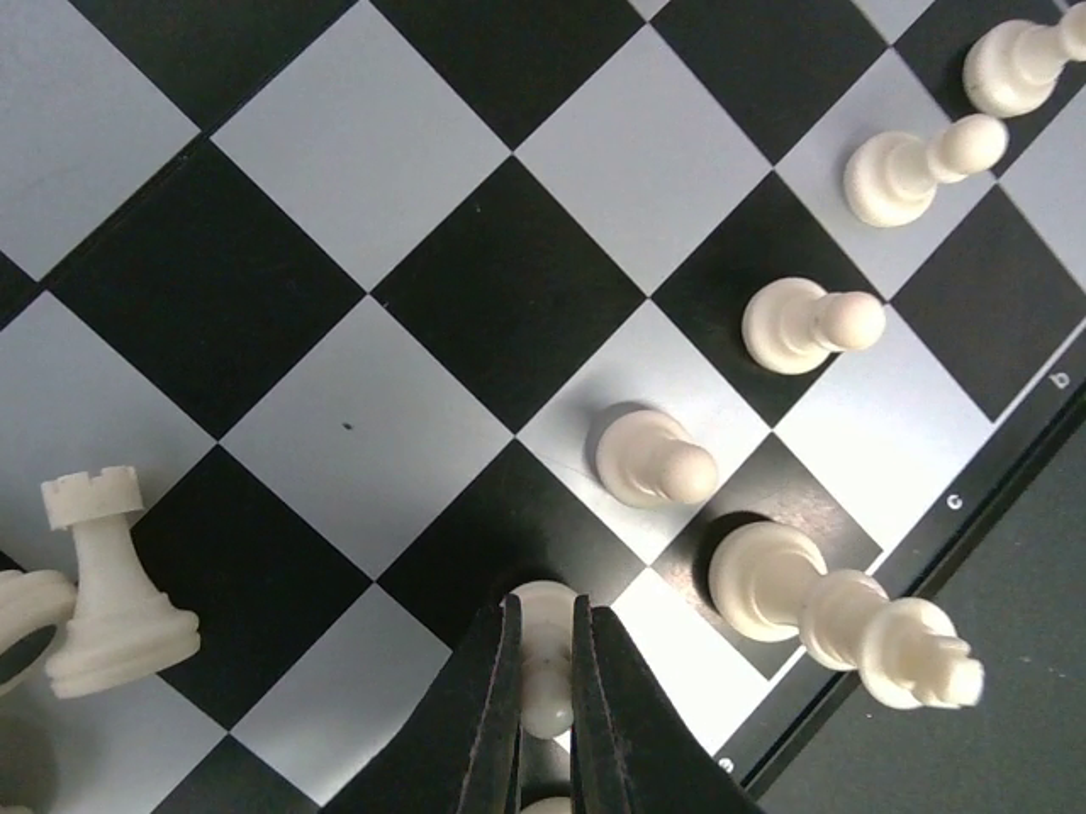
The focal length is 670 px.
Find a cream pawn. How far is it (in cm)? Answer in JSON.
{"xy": [543, 631], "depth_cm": 9.9}
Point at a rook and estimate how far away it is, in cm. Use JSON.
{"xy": [106, 577], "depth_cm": 8.7}
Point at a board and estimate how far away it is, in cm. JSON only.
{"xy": [391, 153], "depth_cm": 10.1}
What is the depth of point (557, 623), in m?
0.103
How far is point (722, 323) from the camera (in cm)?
11.1
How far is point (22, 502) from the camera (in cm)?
9.4
